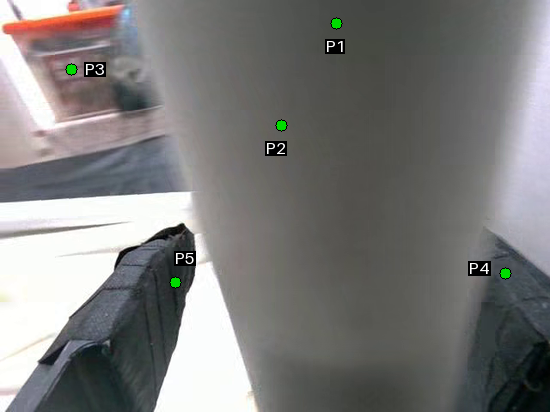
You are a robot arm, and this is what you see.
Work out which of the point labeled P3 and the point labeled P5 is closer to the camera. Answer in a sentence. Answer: Comparing the point labeled P3 and the point labeled P5, the smaller distance from the camera belongs to the point labeled P5.
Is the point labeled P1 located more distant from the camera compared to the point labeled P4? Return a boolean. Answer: False
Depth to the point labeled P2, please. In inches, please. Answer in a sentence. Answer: The image puts the point labeled P2 at a depth of 2.2 in.
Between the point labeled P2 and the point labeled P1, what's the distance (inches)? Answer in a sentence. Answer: Taking depth into account, the point labeled P2 and the point labeled P1 are 0.7 in apart.
